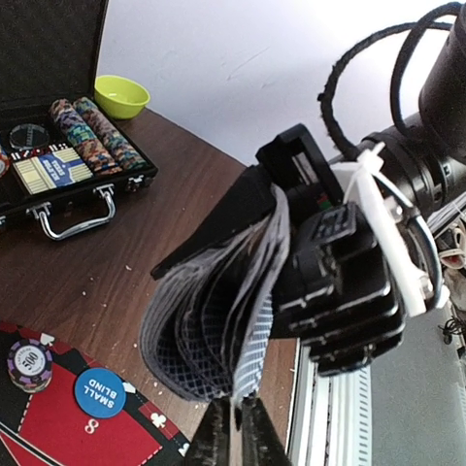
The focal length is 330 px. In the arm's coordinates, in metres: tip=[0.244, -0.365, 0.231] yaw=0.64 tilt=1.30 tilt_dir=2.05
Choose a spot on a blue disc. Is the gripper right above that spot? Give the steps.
Blue disc: at (100, 392)
Where the gripper would land: (236, 409)
Offset right in the picture ≈ -0.028 m
Offset up in the picture ≈ 0.065 m
Picture right, in the arm's axes = (cos(yaw), sin(yaw)) = (cos(0.64), sin(0.64)) = (0.802, 0.597)
Picture up, in the arm's axes = (-sin(yaw), cos(yaw)) = (-0.597, 0.802)
Move = offset right · picture right + offset up · picture up = -0.028 · (0.802, 0.597) + 0.065 · (-0.597, 0.802) = (-0.061, 0.035) m
Target = tip + move = (0.244, -0.365) + (-0.061, 0.035) = (0.183, -0.330) m
Distance to move = √((-0.061)² + 0.035²) = 0.070 m
Lined up (within 0.02 m)? 0.070 ≥ 0.02, so no
